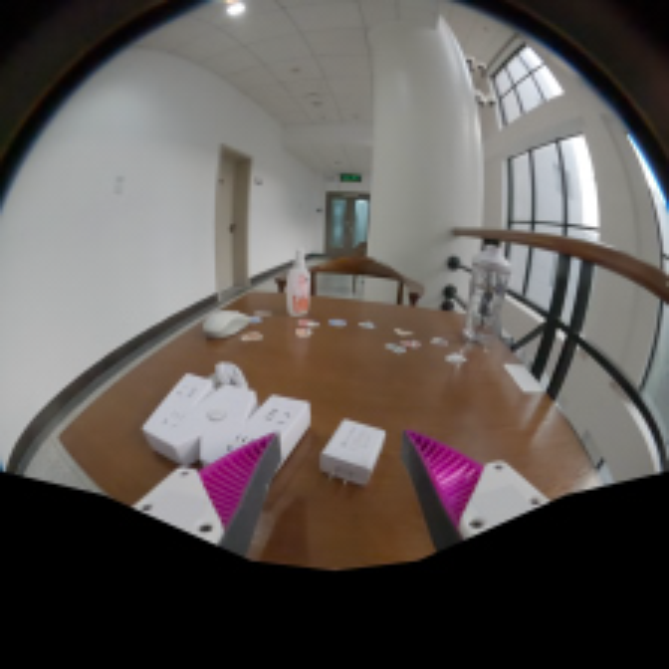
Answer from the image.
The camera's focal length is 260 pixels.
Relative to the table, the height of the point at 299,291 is 61 millimeters.
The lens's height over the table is 199 millimeters.
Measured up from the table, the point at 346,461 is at 27 millimeters.
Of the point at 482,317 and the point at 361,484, the point at 361,484 is lower.
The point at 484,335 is 26 millimeters above the table.
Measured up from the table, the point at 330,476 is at 0 millimeters.
